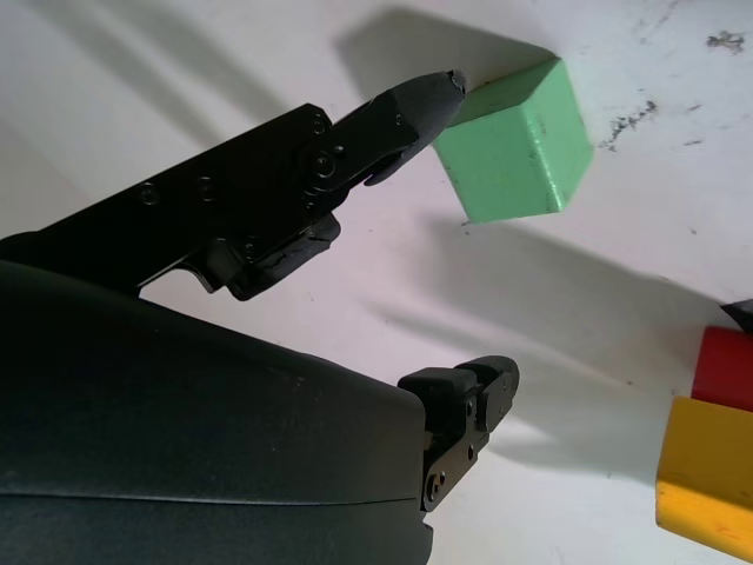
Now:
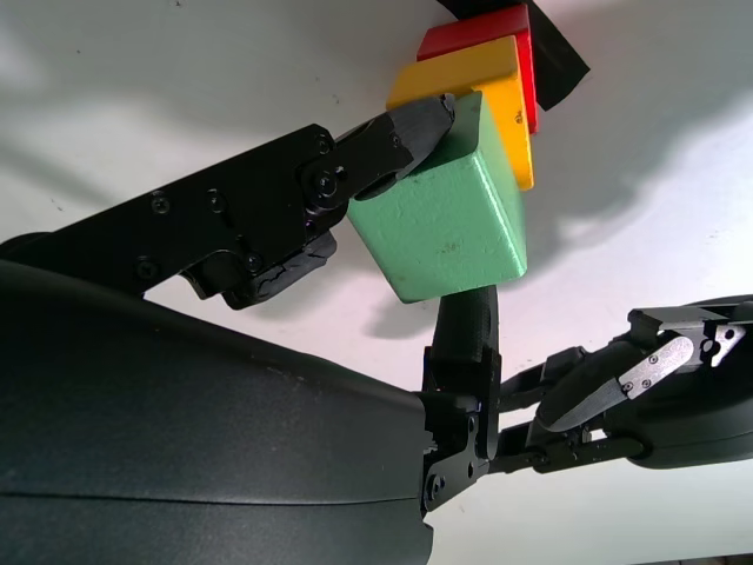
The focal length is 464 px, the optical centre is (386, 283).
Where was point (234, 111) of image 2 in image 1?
[484, 304]
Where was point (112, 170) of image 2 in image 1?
[362, 297]
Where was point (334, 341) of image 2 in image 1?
[510, 461]
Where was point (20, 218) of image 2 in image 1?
[279, 294]
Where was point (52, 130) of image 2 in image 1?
[325, 261]
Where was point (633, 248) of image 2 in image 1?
out of view
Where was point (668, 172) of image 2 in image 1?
out of view
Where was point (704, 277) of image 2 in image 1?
out of view
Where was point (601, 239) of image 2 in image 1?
out of view
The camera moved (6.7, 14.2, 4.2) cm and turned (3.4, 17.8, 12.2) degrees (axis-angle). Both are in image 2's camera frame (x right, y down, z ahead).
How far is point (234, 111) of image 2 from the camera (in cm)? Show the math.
Match in image 1: (484, 304)
Lens distortion: small
With the camera's turn undone = (484, 304) rotated by (-3.4, -17.8, -12.2) degrees = (345, 325)
Shift in y = 325 − 111 = 214 px
Pixels from centre = 325 − 283 = 42 px
Depth = (focal length × move down − pixels from centre × move ahead) ÷ shift = (464 × 14.2 − 42 × 4.2) ÷ 214 = (6588.8 − 176.4) ÷ 214 = 6412.4 ÷ 214 = 30.0 cm
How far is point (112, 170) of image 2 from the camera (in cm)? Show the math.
Match in image 1: (362, 297)
Lens distortion: small
With the camera's turn undone = (362, 297) rotated by (-3.4, -17.8, -12.2) degrees = (218, 348)
Shift in y = 348 − 170 = 178 px
Pixels from centre = 348 − 283 = 65 px
Depth = (focal length × move down − pixels from centre × move ahead) ÷ shift = (464 × 14.2 − 65 × 4.2) ÷ 178 = (6588.8 − 273) ÷ 178 = 6315.8 ÷ 178 = 35.5 cm
